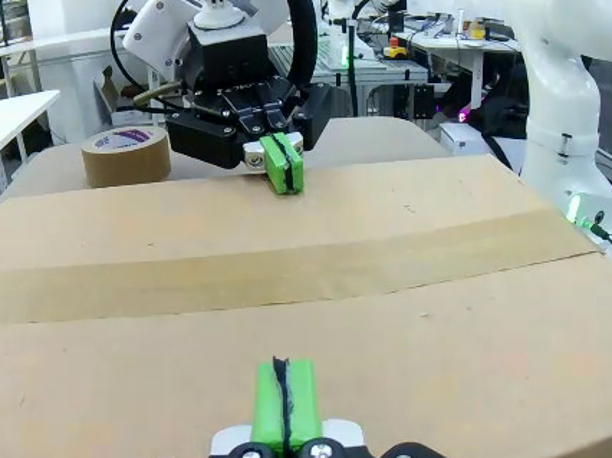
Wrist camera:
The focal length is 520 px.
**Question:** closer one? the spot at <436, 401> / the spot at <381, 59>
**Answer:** The spot at <436, 401>, I think.

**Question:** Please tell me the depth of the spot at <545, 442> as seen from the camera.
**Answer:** Maybe 14.2 cm.

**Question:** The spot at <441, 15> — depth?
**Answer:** Somewhere near 221.8 cm.

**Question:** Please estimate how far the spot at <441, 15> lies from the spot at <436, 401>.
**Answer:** Roughly 238.4 cm.

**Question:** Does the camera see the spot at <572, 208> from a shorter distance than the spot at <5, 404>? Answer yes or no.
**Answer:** No

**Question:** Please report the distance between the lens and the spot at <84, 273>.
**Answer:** I'd say 23.8 cm.

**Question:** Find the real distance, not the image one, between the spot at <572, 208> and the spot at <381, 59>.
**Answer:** Close to 172.1 cm.

